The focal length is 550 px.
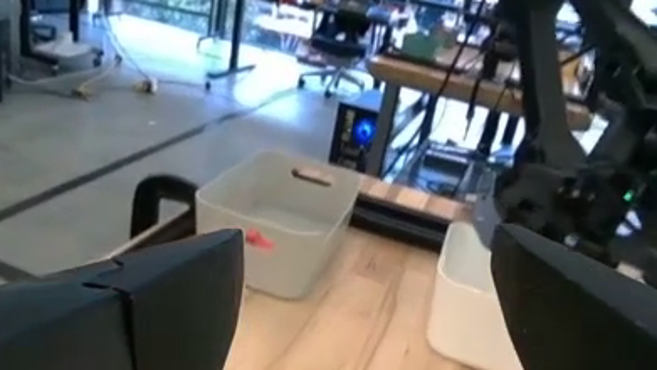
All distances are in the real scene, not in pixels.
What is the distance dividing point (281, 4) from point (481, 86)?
9.327ft

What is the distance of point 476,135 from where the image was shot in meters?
3.368

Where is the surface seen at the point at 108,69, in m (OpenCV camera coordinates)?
(-1.757, -0.917, 4.251)

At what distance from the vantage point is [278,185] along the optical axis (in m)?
0.734

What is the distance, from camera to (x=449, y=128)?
3377 mm

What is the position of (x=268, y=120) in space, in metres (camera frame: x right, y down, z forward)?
(-0.440, -0.470, 3.920)

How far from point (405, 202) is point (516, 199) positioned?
248 mm

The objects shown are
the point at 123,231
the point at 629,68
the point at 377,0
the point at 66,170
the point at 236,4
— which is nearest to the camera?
the point at 629,68

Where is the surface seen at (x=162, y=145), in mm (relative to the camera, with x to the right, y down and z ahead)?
(-976, -232, 3161)

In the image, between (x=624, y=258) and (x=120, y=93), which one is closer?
(x=624, y=258)

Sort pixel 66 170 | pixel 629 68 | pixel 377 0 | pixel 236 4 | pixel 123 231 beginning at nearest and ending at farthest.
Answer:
pixel 629 68, pixel 123 231, pixel 66 170, pixel 377 0, pixel 236 4

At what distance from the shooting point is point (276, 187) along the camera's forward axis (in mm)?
735

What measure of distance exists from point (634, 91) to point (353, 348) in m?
0.348

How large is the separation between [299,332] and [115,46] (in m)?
4.772

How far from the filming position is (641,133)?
19.57 inches

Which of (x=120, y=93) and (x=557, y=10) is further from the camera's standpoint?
(x=120, y=93)

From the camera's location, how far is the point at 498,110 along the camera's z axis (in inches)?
75.72

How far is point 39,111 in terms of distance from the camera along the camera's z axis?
333.7 cm

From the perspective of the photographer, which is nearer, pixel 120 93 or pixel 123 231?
pixel 123 231

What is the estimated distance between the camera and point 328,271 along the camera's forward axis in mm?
633

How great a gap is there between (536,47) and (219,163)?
255.7 centimetres

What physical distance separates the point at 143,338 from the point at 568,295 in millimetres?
59

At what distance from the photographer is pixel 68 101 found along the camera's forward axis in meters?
3.593
